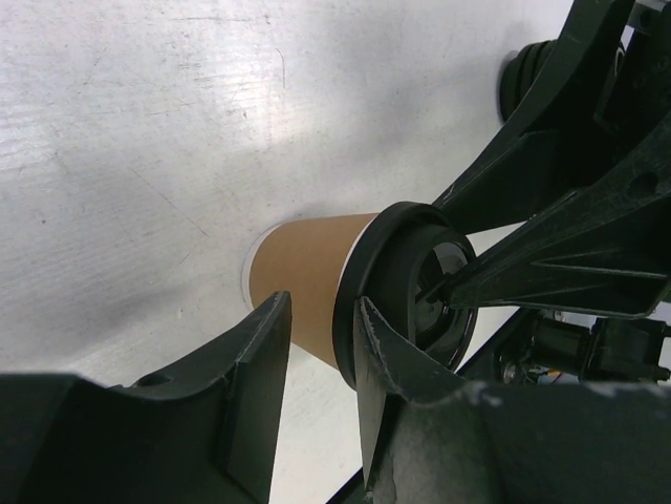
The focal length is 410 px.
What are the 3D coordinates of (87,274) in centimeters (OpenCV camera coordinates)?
(-10.5, 0.8, 17.4)

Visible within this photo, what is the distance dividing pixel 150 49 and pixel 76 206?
0.250ft

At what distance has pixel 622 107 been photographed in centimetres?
16.6

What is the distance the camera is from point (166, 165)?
0.192 metres

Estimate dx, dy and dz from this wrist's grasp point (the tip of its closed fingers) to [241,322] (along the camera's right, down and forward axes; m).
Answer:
(-0.020, 0.001, -0.038)

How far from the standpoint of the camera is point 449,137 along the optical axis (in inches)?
13.90

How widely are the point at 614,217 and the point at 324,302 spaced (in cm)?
10.8

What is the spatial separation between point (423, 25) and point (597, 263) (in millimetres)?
236

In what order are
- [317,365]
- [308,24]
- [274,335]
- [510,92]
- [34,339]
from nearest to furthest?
[274,335] → [34,339] → [308,24] → [317,365] → [510,92]

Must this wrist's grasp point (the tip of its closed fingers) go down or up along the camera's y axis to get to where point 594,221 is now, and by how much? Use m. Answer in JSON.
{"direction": "up", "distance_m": 0.030}

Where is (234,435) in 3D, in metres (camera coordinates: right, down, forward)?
(-0.017, 0.030, 0.070)

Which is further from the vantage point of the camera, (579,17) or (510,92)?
(510,92)

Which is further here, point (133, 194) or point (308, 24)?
point (308, 24)

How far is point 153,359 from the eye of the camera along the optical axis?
7.82 inches

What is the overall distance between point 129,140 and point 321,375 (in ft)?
0.609

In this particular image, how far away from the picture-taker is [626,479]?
29 millimetres

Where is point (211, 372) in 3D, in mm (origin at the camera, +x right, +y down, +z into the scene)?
(-24, 22, 79)

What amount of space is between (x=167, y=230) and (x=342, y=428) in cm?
19.6

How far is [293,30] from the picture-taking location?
231mm

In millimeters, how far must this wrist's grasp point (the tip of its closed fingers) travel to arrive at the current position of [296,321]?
41

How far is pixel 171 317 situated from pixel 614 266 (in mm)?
196

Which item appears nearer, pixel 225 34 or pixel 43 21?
pixel 43 21

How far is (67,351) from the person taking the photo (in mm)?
172

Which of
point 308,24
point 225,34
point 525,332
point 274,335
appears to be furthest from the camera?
point 525,332

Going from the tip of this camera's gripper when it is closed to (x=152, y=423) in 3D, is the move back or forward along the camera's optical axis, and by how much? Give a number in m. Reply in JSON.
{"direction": "back", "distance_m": 0.104}

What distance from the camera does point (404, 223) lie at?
0.547 feet

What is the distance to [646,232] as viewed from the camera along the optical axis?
0.507ft
